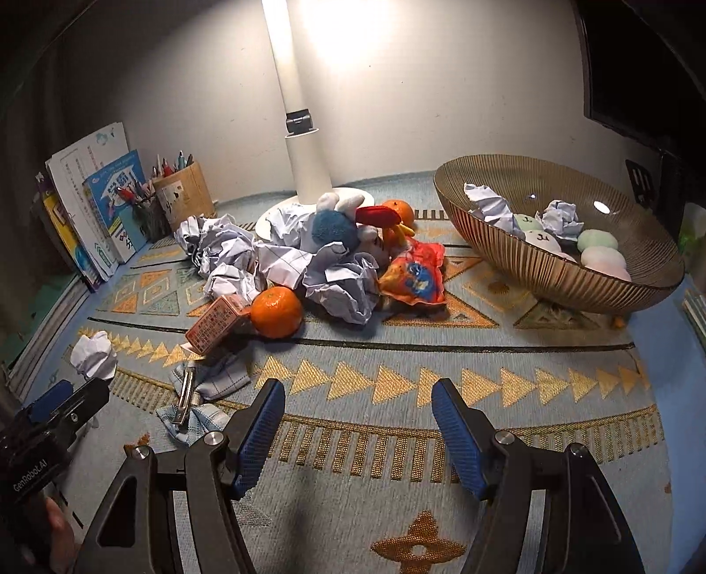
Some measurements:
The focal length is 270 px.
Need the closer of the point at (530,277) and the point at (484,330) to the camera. The point at (530,277).
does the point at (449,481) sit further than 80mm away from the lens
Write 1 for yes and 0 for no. 1
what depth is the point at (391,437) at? 139mm.
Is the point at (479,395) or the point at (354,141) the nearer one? The point at (479,395).
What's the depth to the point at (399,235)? 211mm.
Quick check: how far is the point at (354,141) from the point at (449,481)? 416mm.
